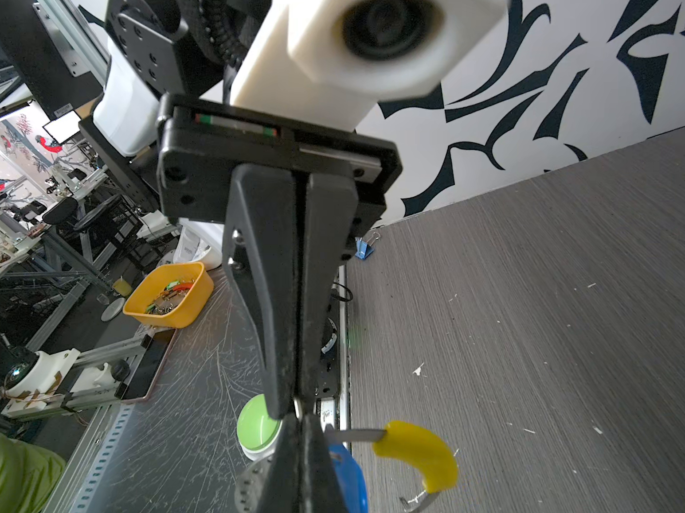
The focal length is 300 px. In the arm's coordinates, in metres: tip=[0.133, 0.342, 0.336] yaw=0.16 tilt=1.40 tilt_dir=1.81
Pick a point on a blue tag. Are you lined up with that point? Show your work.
Blue tag: at (350, 478)
Spot straight below the gripper: below the picture
Error right in the picture ≈ 0.018 m
Error up in the picture ≈ -0.018 m, after correcting for the viewing angle (in raw pixels, the point is above the landing spot)
Picture right, in the arm's axes = (cos(yaw), sin(yaw)) = (cos(0.16), sin(0.16)) = (0.987, 0.159)
Picture up, in the arm's axes = (-sin(yaw), cos(yaw)) = (-0.159, 0.987)
Move = error right · picture right + error up · picture up = 0.018 · (0.987, 0.159) + (-0.018) · (-0.159, 0.987) = (0.021, -0.015) m
New position = tip + move = (0.133, 0.342) + (0.021, -0.015) = (0.154, 0.327) m
Length of the move = √(0.021² + (-0.015)²) = 0.026 m
Lined up (within 0.02 m)? 0.026 ≥ 0.02, so no
